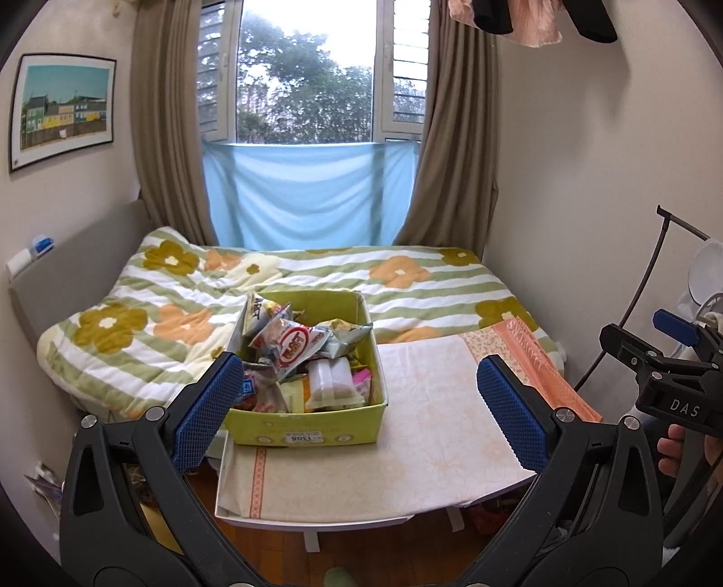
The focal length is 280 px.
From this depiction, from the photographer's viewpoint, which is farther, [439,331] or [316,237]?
[316,237]

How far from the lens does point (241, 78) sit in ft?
4.61

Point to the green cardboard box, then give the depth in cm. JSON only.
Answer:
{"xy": [312, 427], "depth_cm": 39.7}

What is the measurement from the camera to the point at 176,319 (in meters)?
1.06

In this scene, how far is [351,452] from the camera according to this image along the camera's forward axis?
1.452ft

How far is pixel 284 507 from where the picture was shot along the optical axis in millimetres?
331

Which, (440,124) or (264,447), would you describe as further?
(440,124)

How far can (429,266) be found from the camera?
164.1 cm

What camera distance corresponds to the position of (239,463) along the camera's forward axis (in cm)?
39.7

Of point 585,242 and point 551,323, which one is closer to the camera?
point 585,242

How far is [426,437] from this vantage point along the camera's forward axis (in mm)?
468

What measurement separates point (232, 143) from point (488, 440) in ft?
6.66

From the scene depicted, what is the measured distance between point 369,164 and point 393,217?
407 millimetres

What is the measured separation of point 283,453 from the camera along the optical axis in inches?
16.98

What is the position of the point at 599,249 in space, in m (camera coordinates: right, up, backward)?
(0.916, 0.109, -0.782)

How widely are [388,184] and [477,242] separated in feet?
2.52

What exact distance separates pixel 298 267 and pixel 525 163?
4.602 feet

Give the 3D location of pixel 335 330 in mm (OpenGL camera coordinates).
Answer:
(-57, -109, -576)
